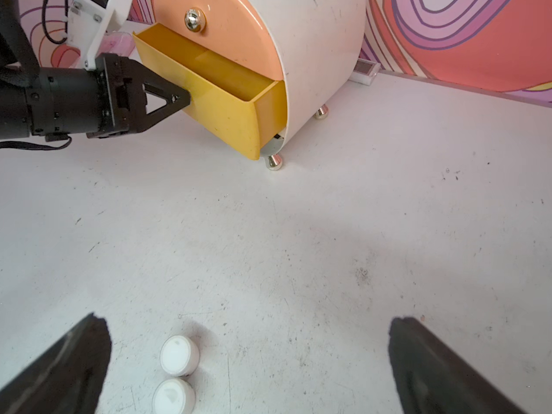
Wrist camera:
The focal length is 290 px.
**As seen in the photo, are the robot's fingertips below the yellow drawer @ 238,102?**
yes

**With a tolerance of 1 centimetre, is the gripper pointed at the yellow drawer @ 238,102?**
no

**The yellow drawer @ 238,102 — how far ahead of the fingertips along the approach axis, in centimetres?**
22.9

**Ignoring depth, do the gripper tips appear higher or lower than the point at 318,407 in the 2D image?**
higher

